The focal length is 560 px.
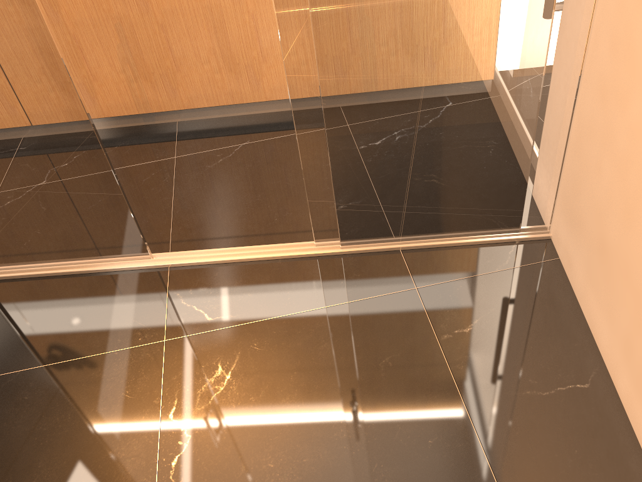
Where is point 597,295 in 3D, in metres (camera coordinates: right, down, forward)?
(0.93, 0.18, 1.86)

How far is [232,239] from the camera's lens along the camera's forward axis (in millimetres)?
2550

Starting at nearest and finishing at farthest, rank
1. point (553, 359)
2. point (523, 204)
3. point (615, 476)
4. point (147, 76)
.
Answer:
point (615, 476) → point (553, 359) → point (523, 204) → point (147, 76)

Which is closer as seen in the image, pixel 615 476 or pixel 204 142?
pixel 615 476

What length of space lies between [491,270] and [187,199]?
5.00 feet

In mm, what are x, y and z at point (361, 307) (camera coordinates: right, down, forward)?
(157, 256, 2155)

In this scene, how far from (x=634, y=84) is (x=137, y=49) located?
2.54m

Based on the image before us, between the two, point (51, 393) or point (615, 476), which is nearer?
point (615, 476)

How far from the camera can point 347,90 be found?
189cm

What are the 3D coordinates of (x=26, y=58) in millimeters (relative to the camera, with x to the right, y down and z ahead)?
(-990, -615, 1870)

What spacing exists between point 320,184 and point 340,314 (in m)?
0.51

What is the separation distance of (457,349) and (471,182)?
0.64m

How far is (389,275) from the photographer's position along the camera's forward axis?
226 centimetres

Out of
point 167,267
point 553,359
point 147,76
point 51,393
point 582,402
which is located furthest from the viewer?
point 147,76

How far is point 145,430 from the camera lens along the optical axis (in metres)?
1.87

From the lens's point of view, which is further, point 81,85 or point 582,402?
point 81,85

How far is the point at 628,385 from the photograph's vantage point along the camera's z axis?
1680 mm

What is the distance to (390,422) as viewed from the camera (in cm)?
178

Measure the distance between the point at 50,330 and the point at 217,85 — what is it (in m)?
1.67

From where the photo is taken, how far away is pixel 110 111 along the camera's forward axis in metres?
3.36

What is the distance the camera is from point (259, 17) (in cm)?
297

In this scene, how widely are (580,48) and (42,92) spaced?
1.82 metres

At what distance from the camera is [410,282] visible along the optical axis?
2.22 m
